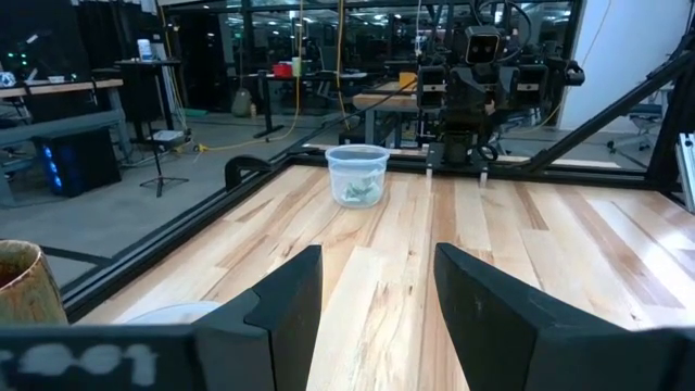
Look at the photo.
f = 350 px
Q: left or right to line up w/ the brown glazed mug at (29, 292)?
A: left
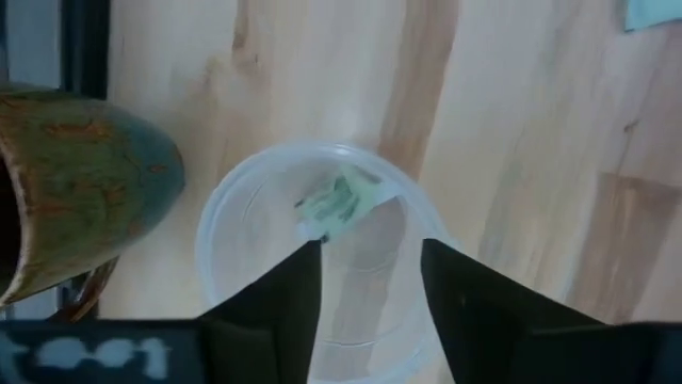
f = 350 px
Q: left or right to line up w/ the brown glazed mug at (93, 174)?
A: left
